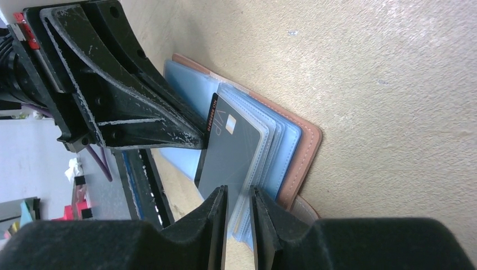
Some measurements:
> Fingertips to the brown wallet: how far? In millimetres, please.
30
